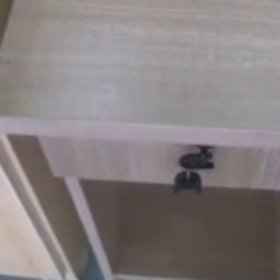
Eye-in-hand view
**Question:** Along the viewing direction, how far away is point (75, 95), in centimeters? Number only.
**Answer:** 49.1

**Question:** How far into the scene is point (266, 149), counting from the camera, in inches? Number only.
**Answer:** 20.6

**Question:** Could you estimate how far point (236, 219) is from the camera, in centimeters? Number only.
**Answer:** 106.3

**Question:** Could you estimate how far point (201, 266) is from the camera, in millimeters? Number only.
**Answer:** 1036

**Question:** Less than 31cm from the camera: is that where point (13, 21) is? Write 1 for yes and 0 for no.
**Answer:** 0

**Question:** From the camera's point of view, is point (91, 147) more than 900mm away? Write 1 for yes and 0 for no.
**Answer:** 0

